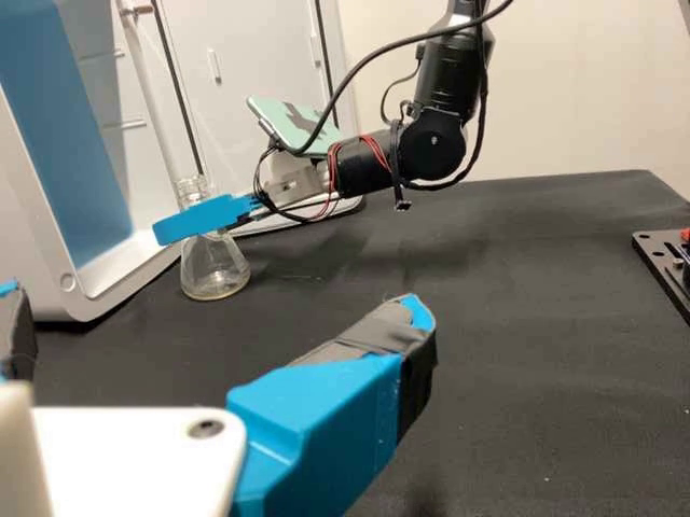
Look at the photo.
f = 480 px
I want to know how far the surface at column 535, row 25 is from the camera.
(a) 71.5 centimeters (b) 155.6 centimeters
a
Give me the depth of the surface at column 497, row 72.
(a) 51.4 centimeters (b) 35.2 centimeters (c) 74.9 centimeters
c
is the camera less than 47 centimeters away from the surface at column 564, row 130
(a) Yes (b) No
b
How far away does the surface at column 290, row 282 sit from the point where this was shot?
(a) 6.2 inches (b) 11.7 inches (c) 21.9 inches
c
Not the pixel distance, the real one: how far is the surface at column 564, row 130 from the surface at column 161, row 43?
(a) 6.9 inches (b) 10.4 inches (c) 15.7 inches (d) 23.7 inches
d
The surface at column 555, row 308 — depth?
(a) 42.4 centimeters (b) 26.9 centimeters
a
